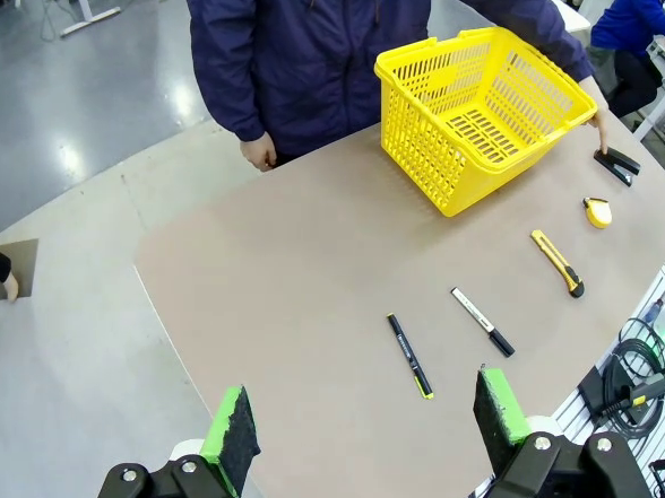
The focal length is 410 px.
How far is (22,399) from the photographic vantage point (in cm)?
119.7

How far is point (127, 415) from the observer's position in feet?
4.095

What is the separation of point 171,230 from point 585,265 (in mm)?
733

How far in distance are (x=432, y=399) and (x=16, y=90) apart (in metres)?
2.945

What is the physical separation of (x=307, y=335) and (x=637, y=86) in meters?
2.604

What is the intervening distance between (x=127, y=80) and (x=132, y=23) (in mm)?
709

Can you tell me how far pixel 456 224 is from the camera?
67.5 centimetres

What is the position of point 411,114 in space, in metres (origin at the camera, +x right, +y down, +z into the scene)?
(0.114, -0.196, 0.568)

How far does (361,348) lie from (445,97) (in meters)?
0.503

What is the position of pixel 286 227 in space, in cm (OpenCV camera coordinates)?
(-7.2, -3.4, 64.0)

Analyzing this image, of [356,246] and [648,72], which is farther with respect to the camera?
[648,72]

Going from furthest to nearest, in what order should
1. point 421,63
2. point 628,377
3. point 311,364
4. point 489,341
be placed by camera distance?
point 628,377
point 421,63
point 489,341
point 311,364

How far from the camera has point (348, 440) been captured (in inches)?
19.72

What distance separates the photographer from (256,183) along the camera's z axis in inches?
26.49

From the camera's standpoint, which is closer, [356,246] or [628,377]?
[356,246]

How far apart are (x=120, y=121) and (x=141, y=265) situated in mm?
1678

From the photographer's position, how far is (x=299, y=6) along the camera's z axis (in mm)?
589

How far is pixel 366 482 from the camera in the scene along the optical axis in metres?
0.476

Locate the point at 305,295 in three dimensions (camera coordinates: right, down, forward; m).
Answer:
(-0.039, 0.067, 0.592)

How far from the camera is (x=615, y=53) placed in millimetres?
1915

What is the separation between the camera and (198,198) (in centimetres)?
169.5

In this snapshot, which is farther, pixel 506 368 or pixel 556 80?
pixel 556 80

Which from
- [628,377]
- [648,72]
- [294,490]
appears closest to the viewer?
[294,490]
